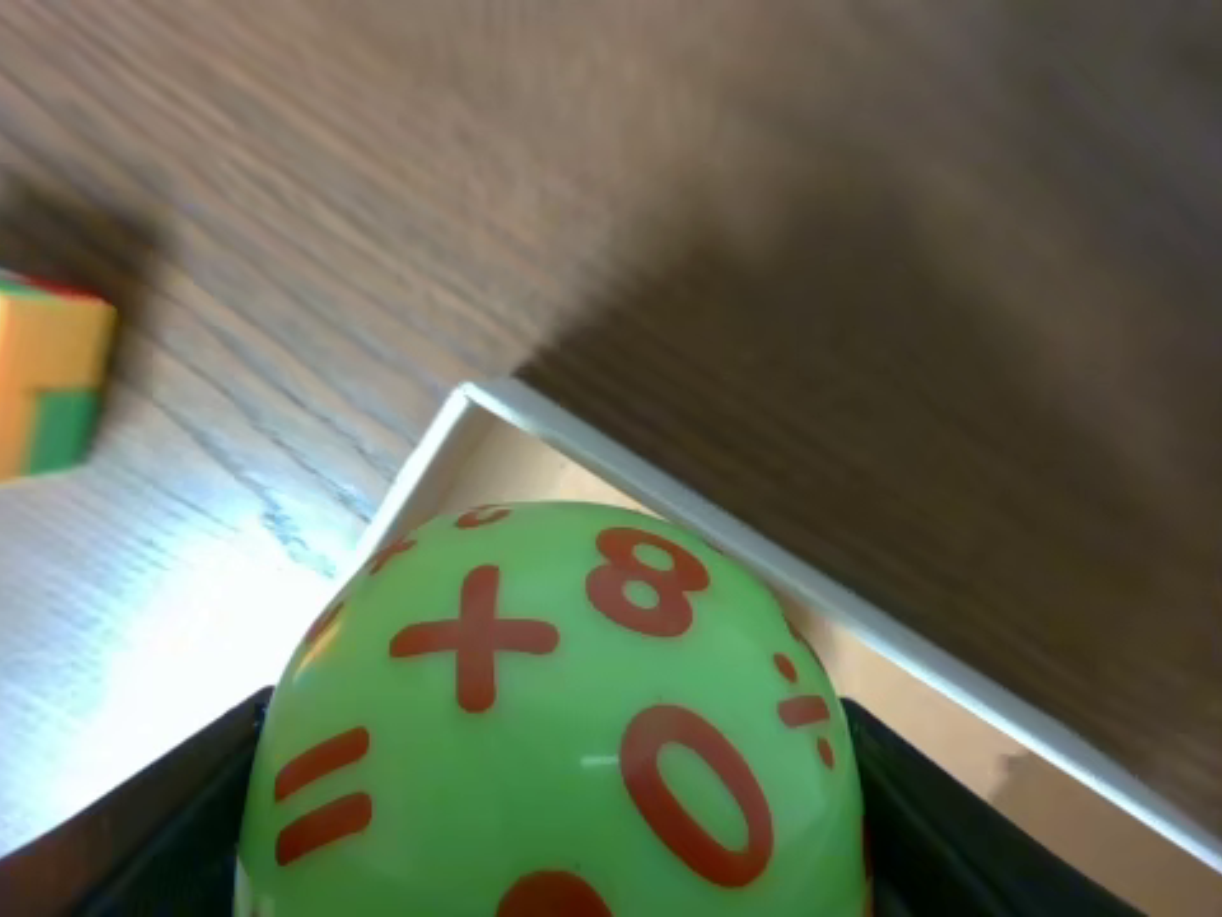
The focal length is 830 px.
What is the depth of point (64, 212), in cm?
22.7
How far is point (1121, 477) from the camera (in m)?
0.229
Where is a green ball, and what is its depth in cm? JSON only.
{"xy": [556, 747], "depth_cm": 6.4}
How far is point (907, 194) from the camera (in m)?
0.222
